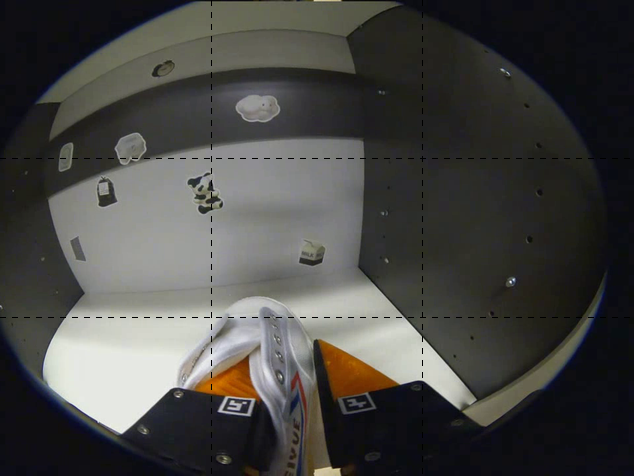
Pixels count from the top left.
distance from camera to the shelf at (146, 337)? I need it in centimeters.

16.1 centimeters

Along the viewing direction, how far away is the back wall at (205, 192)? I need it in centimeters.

21.8 centimeters

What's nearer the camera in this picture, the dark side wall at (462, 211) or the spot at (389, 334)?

the dark side wall at (462, 211)

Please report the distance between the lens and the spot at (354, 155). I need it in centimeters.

25.2 centimeters

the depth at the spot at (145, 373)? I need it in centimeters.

11.3 centimeters

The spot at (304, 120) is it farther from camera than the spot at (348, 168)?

no

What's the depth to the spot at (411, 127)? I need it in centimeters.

15.5 centimeters

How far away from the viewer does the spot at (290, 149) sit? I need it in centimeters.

22.7 centimeters

